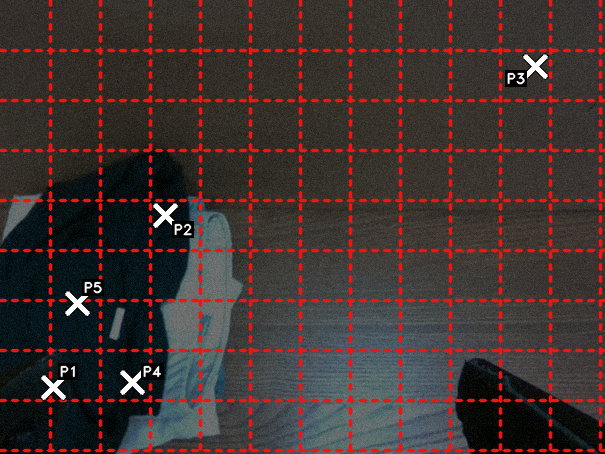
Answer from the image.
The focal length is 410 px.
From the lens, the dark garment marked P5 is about 356mm away.
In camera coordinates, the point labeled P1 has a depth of 85mm.
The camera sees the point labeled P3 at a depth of 344mm.
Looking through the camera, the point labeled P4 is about 349mm away.
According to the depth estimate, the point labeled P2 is 419mm from the camera.
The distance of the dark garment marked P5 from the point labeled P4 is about 88mm.
